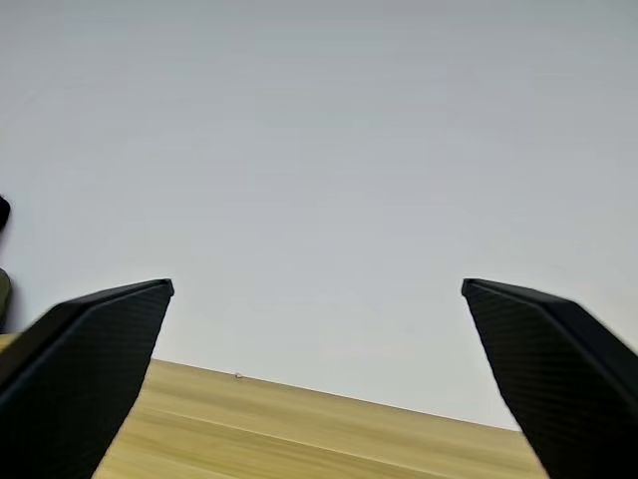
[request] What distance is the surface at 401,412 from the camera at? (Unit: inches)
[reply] Somewhere near 27.2 inches.
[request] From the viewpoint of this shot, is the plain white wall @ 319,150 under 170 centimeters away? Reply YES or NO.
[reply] YES
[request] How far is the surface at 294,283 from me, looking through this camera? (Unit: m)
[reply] Close to 0.733 meters.
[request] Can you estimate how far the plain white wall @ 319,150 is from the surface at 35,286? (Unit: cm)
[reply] approx 90.1 centimeters
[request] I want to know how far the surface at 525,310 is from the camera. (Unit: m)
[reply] Close to 0.068 meters.
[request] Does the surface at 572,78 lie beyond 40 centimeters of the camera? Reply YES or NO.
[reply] YES
